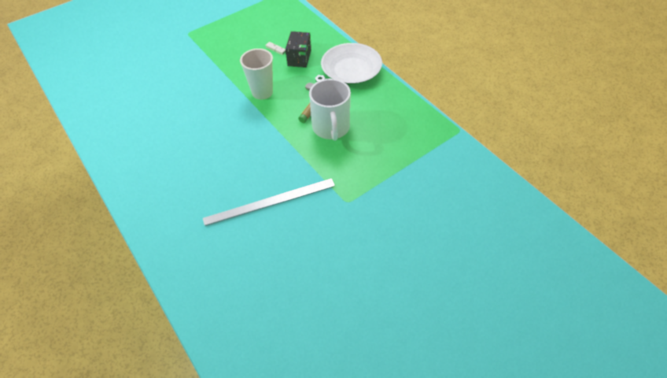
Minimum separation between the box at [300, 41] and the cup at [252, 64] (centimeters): 7 cm
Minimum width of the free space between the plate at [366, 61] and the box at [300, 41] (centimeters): 4 cm
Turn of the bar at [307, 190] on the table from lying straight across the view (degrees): 20°
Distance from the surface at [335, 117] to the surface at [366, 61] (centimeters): 28 cm
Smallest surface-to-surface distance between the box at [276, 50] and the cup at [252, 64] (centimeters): 11 cm
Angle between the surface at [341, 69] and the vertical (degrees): 90°
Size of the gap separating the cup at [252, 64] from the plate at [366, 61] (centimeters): 12 cm
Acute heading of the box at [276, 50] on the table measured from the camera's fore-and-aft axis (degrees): 52°
